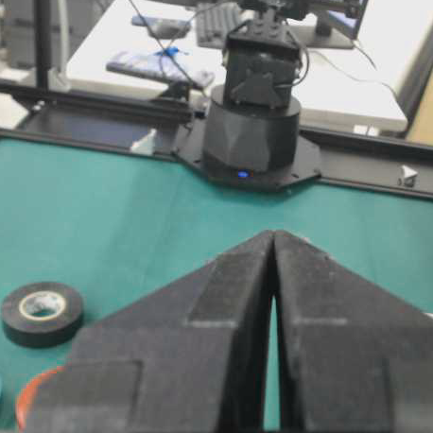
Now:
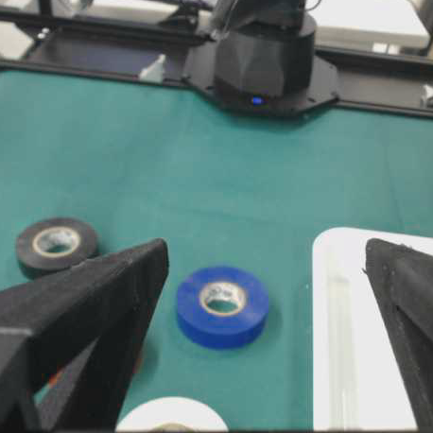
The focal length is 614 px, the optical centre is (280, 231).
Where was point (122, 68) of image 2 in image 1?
[114, 140]
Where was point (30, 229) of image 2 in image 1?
[16, 292]
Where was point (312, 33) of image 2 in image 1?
[297, 114]
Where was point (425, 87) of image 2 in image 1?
[403, 167]
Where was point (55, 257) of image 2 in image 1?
[40, 321]
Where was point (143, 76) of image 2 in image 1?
[134, 148]
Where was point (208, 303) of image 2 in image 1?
hidden
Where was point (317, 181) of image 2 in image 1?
hidden
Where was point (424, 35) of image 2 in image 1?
[403, 120]
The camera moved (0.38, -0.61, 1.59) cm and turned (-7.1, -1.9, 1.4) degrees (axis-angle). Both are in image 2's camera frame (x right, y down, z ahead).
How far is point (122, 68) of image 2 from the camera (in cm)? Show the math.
In image 1: (114, 140)
Lens distortion: small
Without the rotation = (114, 140) rotated by (7.1, 1.9, -1.4) degrees = (129, 65)
Disparity in x = 129 - 122 = 7 px, too small to triangulate
Depth by eye ≈ 79.0 cm
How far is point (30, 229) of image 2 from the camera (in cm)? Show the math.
In image 1: (16, 292)
Lens distortion: small
Without the rotation = (16, 292) rotated by (7.1, 1.9, -1.4) degrees = (42, 221)
Disparity in x = 42 - 30 = 12 px
Pixels from centre = 42 - 280 = -238 px
Depth = (focal length · move right - pixels from centre · move ahead) / disparity = (614 · 0.38 - (-238) · 1.59) / 12 = (233.32 - (-378.42)) / 12 = 611.74 / 12 = 51.0 cm
